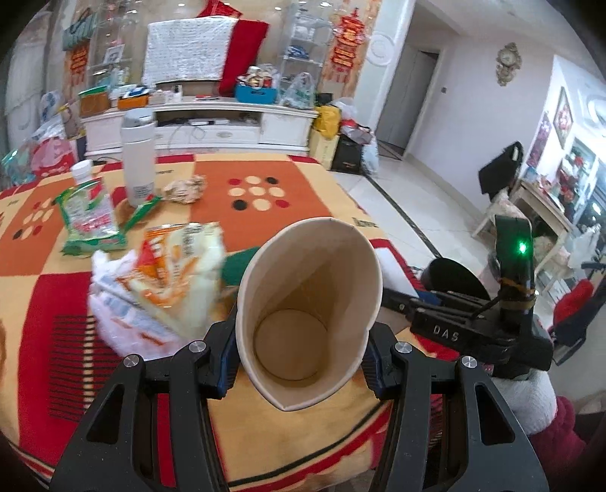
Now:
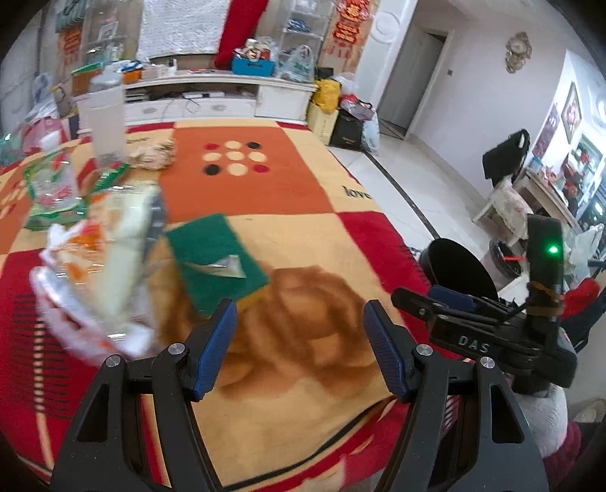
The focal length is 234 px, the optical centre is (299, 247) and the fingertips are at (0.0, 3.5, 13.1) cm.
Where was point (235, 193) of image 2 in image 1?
[264, 227]
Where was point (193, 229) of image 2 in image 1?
[234, 261]
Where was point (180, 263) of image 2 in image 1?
[226, 291]
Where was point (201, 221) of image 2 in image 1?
[244, 254]
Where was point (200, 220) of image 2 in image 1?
[243, 253]
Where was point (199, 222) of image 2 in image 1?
[242, 255]
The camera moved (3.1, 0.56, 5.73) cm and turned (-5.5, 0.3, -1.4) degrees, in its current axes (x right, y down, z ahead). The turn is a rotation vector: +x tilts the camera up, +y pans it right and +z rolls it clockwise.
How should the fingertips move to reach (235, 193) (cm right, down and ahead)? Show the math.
Match in image 1: (264, 227)
Lens distortion: too large to triangulate
Depth by eye: about 30.7 cm
Right of the camera: about -8.8 cm
Down from the camera: about -7.4 cm
From the fingertips = (right, down, depth) - fingertips = (-8.8, -7.4, 30.7) - (0.0, 3.5, 13.1) = (-8.8, -10.9, 17.6) cm
Is that point where the fingertips would close? no
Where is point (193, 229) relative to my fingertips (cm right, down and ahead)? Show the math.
Match in image 1: (234, 261)
Lens distortion: too large to triangulate
Depth by eye: about 21.1 cm
Right of the camera: about -10.3 cm
Down from the camera: about -1.8 cm
From the fingertips = (right, down, depth) - fingertips = (-10.3, -1.8, 21.1) - (0.0, 3.5, 13.1) = (-10.3, -5.3, 8.0) cm
Is that point where the fingertips would close? no
